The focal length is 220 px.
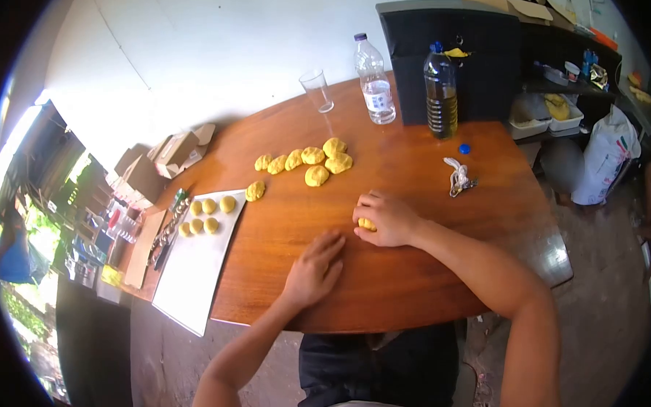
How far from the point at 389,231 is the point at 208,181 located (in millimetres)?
768

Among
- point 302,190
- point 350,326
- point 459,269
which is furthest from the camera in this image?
point 302,190

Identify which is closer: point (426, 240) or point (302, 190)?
point (426, 240)

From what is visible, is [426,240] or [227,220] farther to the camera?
[227,220]

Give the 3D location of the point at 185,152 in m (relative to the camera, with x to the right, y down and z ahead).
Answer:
(-0.642, -0.231, 0.864)

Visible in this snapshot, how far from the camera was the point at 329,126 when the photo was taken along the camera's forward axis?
2.459 ft

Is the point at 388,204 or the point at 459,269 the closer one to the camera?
the point at 459,269

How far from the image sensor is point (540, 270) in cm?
22.5

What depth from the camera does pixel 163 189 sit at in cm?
99.3

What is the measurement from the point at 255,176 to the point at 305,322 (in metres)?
0.497

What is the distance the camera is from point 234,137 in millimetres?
941

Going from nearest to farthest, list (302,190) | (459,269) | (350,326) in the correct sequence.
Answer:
1. (459,269)
2. (350,326)
3. (302,190)

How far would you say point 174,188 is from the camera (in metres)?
0.967

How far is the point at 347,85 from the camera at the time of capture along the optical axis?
2.678ft

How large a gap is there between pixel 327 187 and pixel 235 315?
0.379 meters

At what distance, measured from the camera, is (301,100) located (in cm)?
88.8

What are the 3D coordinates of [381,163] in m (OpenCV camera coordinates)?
(0.135, -0.098, 0.526)

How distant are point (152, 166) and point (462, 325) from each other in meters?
1.545

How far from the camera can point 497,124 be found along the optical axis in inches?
18.67

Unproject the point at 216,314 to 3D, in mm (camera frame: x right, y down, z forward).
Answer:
(-270, 270, 453)

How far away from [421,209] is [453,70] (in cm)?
31.7

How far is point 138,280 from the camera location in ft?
2.077

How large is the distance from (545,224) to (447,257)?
10.23 inches
